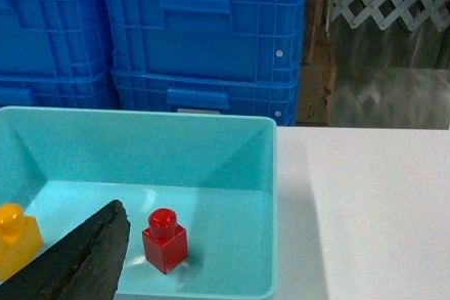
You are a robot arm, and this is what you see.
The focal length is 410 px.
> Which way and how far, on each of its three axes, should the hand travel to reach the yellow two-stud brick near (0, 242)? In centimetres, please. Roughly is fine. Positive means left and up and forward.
(23, -19, 18)
